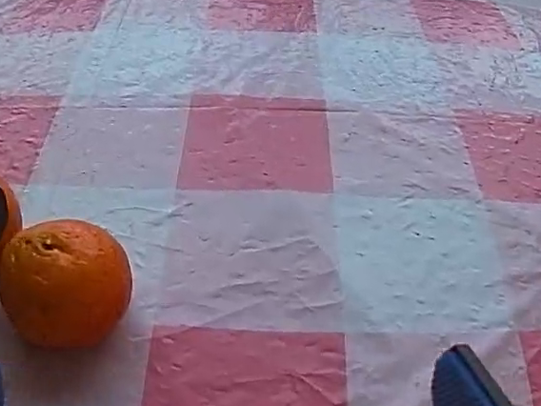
Is the small orange @ [66, 279] too wide for fingers limited to a 5cm opening? Answer yes or no.
Answer: no
From the camera's view, to reach the red-and-white checked plastic cloth @ [404, 43], which way must the small orange @ [66, 279] travel horizontally?
Answer: right
To end up at the red-and-white checked plastic cloth @ [404, 43], does the small orange @ [66, 279] have to move farther from the camera or closer to it?
Answer: farther
The small orange @ [66, 279] is the goal: which vertical direction on screen gets the red-and-white checked plastic cloth @ [404, 43] there?
Answer: down
